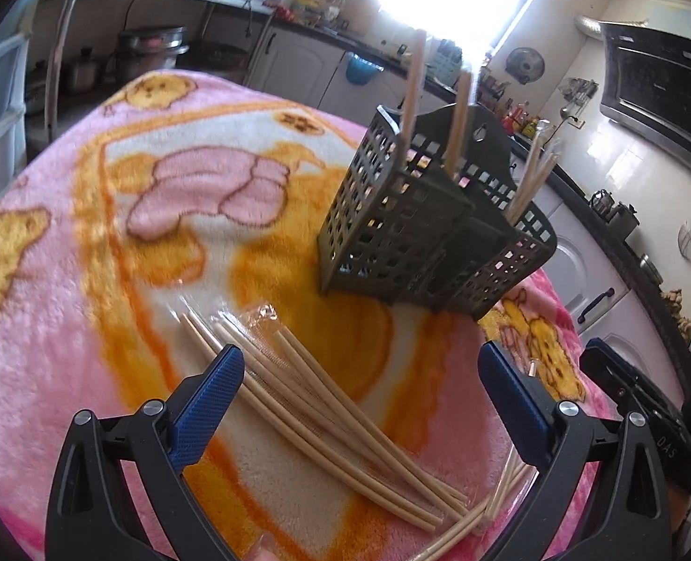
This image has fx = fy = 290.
* **the dark green lattice utensil holder at (432, 234) z distance from camera:** 18.0 cm
* **pixel (359, 77) distance to camera:** 112.2 cm
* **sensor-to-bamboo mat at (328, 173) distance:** not found
